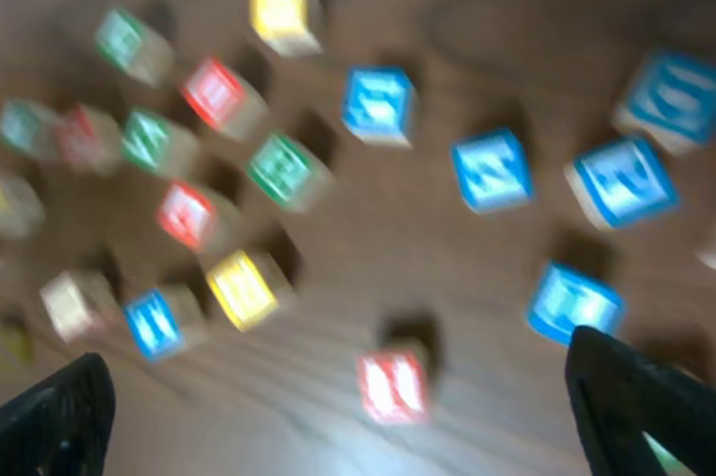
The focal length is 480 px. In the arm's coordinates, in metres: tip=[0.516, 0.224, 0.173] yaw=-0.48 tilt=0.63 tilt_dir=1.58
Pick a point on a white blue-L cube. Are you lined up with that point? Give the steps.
White blue-L cube: pixel (493, 174)
Spot straight below the gripper: (431, 310)
Error right in the image ~ 0.035 m
Error up in the image ~ 0.068 m
Image right, in the arm's axes = (cos(yaw), sin(yaw)) = (cos(-0.48), sin(-0.48)) = (0.887, -0.462)
Image up, in the arm's axes = (-sin(yaw), cos(yaw)) = (0.462, 0.887)
Move = error right * image right + error up * image up = 0.035 * (0.887, -0.462) + 0.068 * (0.462, 0.887) = (0.062, 0.044) m
Target = tip + move = (0.516, 0.224) + (0.062, 0.044) = (0.578, 0.268) m
Distance to move = sqrt(0.062**2 + 0.044**2) = 0.076 m
Lined up (within 0.02 m)? 0.076 >= 0.02, so no
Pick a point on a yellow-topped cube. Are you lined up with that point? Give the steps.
Yellow-topped cube: pixel (284, 3)
Spot straight below the gripper: (431, 310)
Error right in the image ~ -0.072 m
Error up in the image ~ 0.171 m
Image right, in the arm's axes = (cos(yaw), sin(yaw)) = (cos(-0.48), sin(-0.48)) = (0.887, -0.462)
Image up, in the arm's axes = (-sin(yaw), cos(yaw)) = (0.462, 0.887)
Move = error right * image right + error up * image up = -0.072 * (0.887, -0.462) + 0.171 * (0.462, 0.887) = (0.015, 0.185) m
Target = tip + move = (0.516, 0.224) + (0.015, 0.185) = (0.531, 0.409) m
Distance to move = sqrt(0.015**2 + 0.185**2) = 0.186 m
Lined up (within 0.02 m)? 0.186 >= 0.02, so no
